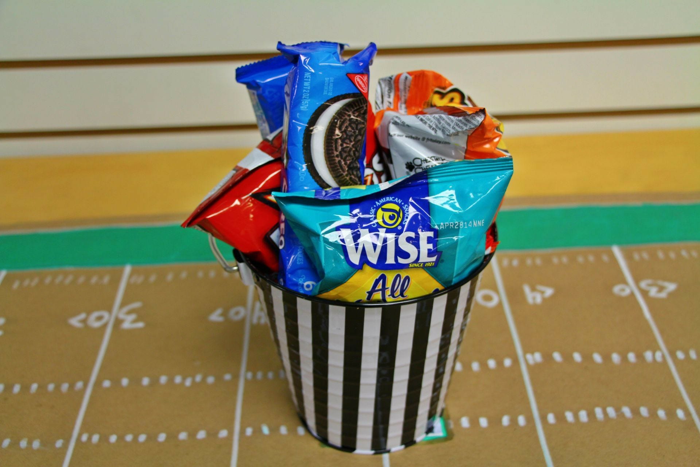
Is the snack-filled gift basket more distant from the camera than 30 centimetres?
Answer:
yes
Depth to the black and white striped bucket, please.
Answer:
56.9 centimetres
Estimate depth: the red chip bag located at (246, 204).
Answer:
55.9 centimetres
